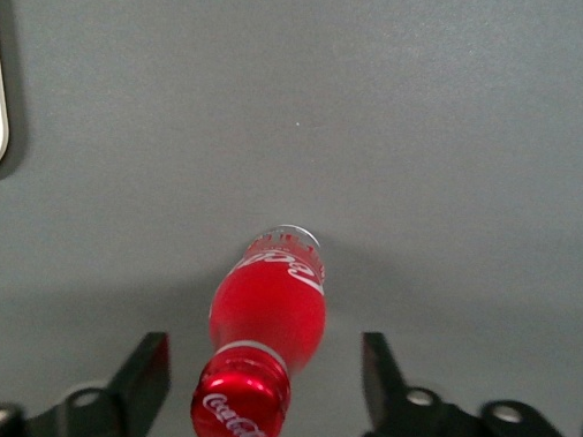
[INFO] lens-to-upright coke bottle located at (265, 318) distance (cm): 16.7
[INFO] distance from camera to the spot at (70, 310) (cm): 31.1
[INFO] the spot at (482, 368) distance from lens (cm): 30.8
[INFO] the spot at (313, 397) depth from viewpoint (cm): 31.3
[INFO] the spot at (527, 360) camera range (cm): 30.7
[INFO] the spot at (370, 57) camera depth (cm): 28.4
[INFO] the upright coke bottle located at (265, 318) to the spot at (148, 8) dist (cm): 22.7
